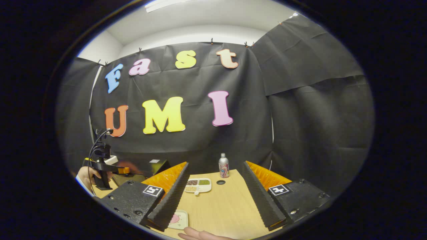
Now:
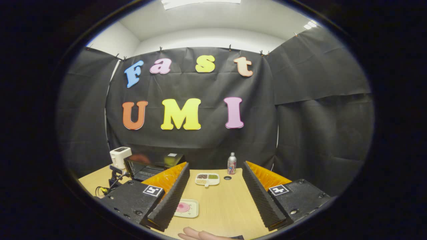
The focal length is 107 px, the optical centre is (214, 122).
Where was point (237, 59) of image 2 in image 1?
[220, 51]
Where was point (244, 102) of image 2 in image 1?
[231, 96]
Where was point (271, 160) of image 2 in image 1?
[268, 157]
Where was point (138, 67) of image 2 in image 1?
[118, 71]
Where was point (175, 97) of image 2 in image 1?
[156, 98]
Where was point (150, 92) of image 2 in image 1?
[130, 95]
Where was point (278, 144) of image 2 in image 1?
[274, 139]
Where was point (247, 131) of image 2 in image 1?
[237, 128]
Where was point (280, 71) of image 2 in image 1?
[267, 60]
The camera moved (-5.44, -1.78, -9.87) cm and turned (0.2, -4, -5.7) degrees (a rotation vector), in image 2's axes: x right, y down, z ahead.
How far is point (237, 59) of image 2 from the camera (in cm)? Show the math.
Match in image 1: (220, 51)
Lens distortion: too large to triangulate
Depth by eye ≈ 96.5 cm
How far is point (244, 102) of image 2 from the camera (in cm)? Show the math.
Match in image 1: (231, 96)
Lens distortion: too large to triangulate
Depth by eye ≈ 92.9 cm
